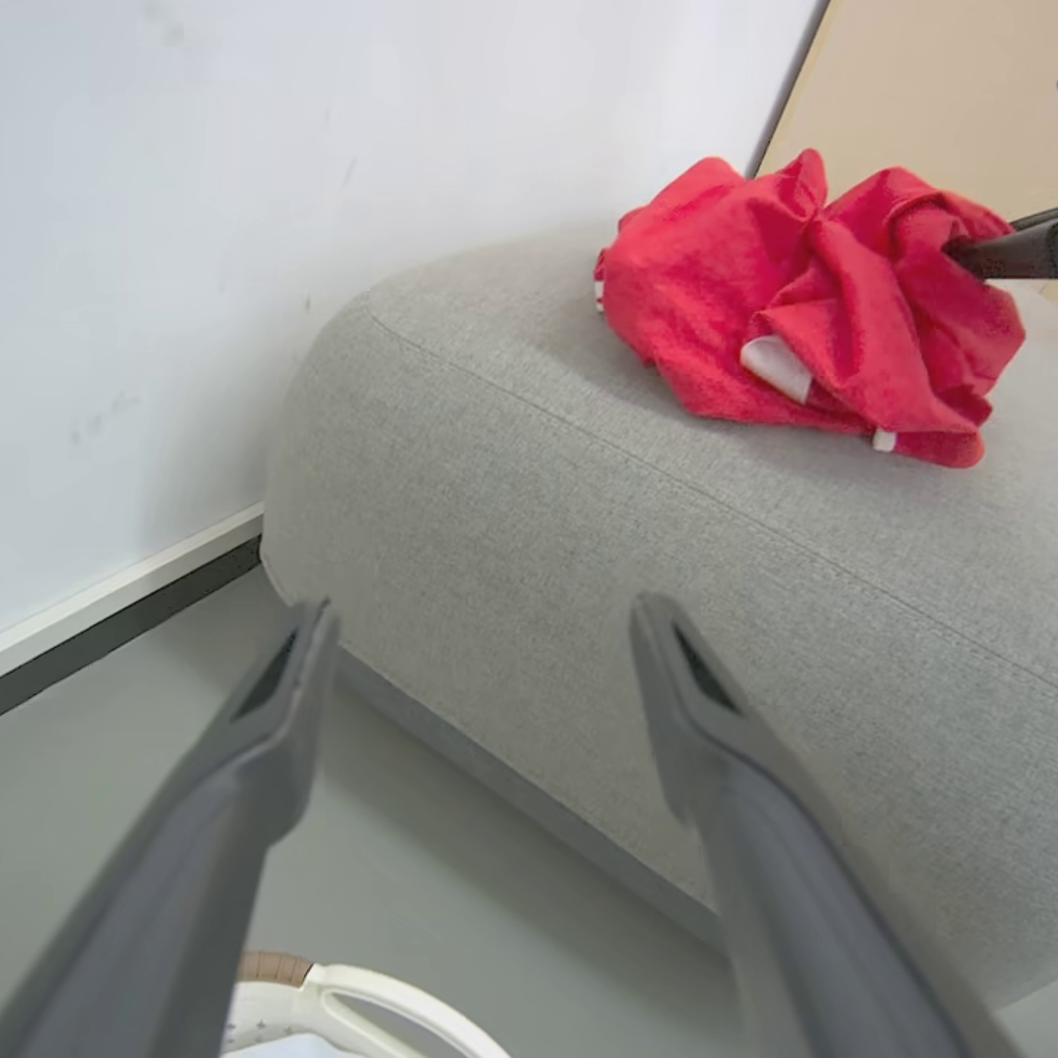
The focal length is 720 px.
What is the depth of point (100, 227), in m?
0.402
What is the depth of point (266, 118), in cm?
45.7
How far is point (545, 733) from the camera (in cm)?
42.8
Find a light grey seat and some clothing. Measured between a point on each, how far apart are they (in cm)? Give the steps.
Light grey seat: at (775, 588), depth ≈ 34.2 cm
Clothing: at (804, 307), depth ≈ 35.7 cm
Difference in the image plane ≈ 14.3 cm
Depth difference = 35.7 - 34.2 = 1.5 cm
Straight-line distance = √(difference in the image plane² + depth difference²) = √(14.3² + 1.5²) = 14.4 cm
